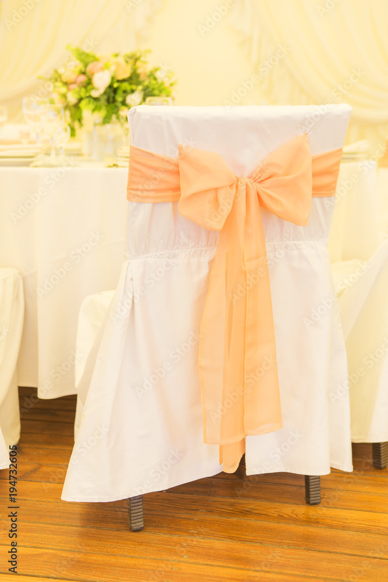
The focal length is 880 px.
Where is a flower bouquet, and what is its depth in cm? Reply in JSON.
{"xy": [107, 84], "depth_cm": 257.5}
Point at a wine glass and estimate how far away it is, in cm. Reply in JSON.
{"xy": [52, 126], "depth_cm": 249.3}
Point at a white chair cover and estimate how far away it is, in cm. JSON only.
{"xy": [170, 317], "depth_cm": 200.2}
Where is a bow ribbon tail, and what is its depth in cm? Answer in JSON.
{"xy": [260, 329], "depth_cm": 199.5}
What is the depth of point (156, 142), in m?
1.872
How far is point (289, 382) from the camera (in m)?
2.101
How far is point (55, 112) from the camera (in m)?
2.485
